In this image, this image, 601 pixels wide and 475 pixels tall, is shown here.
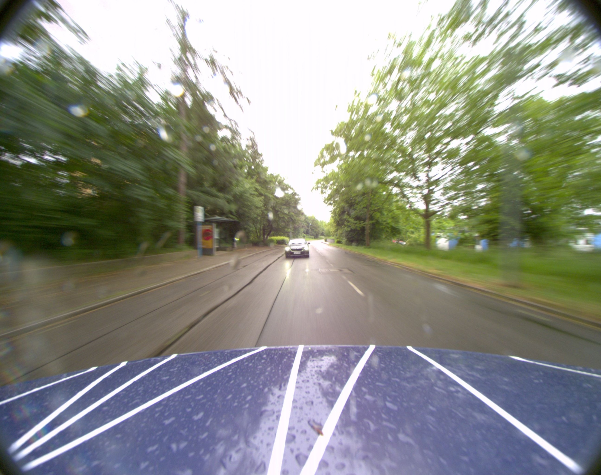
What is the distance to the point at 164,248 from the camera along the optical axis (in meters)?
12.2

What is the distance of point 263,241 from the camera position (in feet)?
111

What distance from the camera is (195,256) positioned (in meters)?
14.4

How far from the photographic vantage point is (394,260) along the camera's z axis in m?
13.2

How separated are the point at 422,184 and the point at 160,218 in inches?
697

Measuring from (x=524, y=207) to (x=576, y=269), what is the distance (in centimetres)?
1376

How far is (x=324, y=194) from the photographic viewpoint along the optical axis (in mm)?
20797

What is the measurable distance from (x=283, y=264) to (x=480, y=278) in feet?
30.2

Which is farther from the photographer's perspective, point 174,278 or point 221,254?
point 221,254

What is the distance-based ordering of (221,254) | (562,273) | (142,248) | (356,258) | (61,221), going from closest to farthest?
(61,221)
(562,273)
(142,248)
(356,258)
(221,254)

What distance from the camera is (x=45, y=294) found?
5552 mm

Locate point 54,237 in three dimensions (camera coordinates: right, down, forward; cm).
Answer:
(-803, -7, 685)

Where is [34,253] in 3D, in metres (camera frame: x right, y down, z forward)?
(-9.39, 0.48, 7.42)

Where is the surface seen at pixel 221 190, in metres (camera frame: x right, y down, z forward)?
(-7.60, -4.66, 19.92)

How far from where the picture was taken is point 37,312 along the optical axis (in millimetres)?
4393

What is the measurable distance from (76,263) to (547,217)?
29294 millimetres

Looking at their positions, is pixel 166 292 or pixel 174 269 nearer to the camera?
pixel 166 292

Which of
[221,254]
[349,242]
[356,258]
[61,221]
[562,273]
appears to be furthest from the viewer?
[349,242]

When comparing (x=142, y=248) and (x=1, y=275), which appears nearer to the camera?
(x=1, y=275)

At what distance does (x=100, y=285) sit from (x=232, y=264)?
653 centimetres

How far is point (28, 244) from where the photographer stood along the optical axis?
599 centimetres

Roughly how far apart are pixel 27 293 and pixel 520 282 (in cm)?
1406

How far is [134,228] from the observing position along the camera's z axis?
30.5ft
